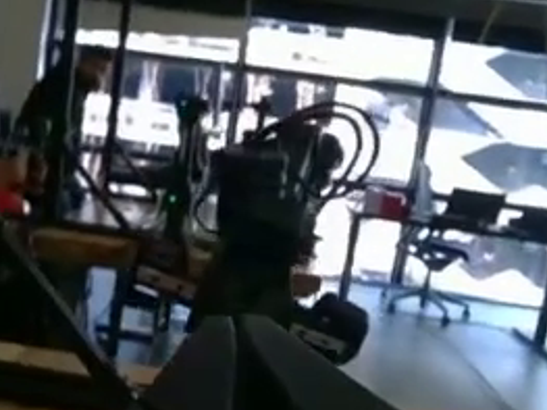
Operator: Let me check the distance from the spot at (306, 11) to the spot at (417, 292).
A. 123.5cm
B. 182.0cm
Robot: B
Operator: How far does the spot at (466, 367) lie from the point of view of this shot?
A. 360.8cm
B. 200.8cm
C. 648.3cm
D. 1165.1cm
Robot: A
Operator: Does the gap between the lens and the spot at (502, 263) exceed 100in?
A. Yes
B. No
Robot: A
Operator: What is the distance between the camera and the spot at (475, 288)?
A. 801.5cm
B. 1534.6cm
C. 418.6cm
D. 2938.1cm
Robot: C
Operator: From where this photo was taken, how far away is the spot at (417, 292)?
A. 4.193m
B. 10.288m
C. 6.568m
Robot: A
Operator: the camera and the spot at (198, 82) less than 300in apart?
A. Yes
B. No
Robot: A
